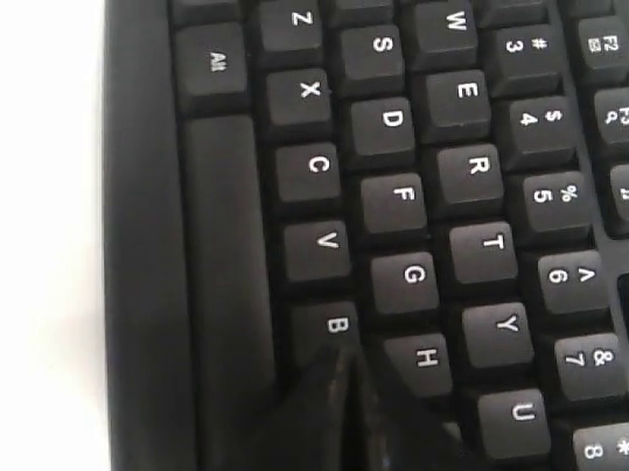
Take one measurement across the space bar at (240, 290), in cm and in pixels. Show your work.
Actual span ≈ 1.7 cm
Endpoints: (191, 294), (268, 289)
Apparent span = √((268 − 191)² + (294 − 289)²) = 77 px
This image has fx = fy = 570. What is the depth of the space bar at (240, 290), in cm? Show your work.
Depth = focal length × actual span / apparent span = 570 × 1.7 / 77 = 12.6 cm
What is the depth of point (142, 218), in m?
0.134
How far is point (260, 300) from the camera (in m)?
0.128
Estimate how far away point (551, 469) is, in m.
0.124
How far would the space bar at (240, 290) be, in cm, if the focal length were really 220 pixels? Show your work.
Depth = focal length × actual span / apparent span = 220 × 1.7 / 77 = 4.9 cm
